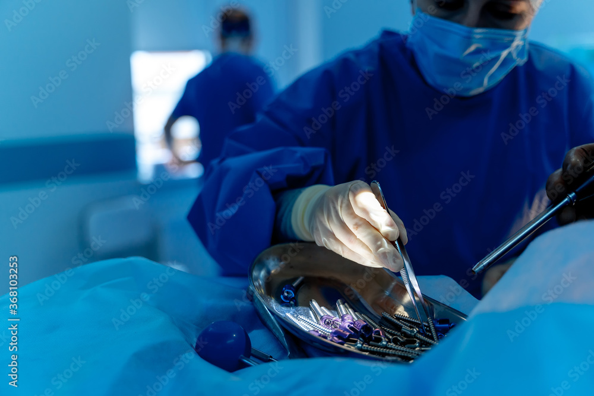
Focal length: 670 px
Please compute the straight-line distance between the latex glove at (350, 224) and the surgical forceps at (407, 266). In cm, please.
8.1 cm
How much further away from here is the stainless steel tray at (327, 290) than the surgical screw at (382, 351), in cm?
13.0 cm
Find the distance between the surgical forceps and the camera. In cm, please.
65.6 cm
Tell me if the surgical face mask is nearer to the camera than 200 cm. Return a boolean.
True
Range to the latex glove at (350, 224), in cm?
70.5 cm
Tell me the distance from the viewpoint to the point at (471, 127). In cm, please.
91.9 cm
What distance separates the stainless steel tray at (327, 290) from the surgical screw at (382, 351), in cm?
14.1 cm
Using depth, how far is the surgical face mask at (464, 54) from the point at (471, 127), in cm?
10.3 cm
